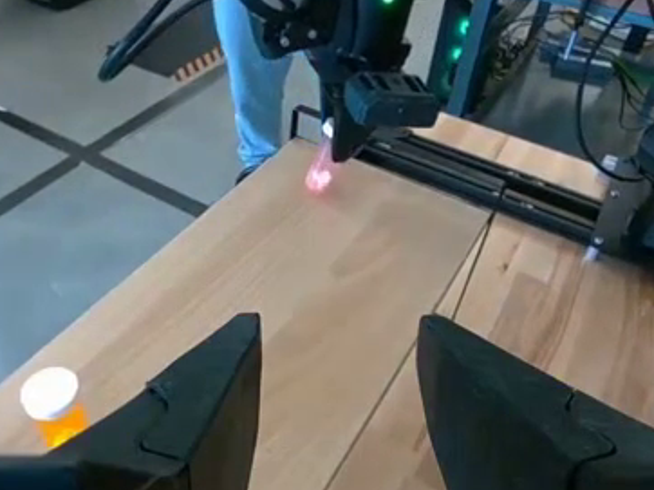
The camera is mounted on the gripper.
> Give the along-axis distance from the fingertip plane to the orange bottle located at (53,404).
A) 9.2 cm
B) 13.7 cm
B) 13.7 cm
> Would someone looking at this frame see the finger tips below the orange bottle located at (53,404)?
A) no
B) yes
A) no
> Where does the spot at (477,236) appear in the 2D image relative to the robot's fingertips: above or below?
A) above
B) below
A) above
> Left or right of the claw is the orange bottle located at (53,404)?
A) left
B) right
A) left
